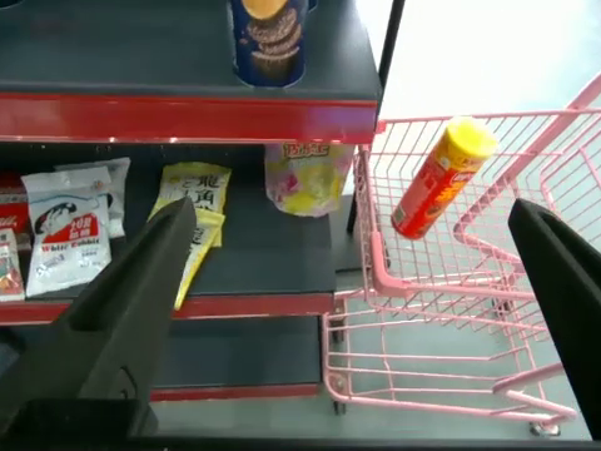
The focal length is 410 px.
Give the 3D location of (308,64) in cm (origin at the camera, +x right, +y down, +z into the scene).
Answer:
(0.8, -14.8, 38.0)

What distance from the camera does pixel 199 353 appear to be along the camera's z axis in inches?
40.29

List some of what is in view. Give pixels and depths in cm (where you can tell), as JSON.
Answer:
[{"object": "yellow lid", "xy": [471, 135], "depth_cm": 51.0}, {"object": "pink cart", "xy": [382, 266]}]

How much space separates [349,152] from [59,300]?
536 millimetres

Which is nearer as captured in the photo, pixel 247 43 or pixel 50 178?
pixel 247 43

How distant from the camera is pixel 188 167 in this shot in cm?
82.4

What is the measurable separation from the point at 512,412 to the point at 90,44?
1.178 m

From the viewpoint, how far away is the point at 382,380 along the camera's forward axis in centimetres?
109.6

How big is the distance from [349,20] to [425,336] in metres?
0.990

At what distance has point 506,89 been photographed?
198.2 centimetres

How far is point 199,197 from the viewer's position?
30.66 inches

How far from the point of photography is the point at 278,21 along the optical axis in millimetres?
307

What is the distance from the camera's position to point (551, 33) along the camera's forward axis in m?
2.321

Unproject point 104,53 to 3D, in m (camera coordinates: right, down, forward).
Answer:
(-0.179, -0.158, 0.385)

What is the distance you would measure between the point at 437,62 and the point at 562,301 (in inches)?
88.71

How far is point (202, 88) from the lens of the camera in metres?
0.356

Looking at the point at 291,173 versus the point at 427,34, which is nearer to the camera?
the point at 291,173

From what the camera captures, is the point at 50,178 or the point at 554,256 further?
the point at 50,178
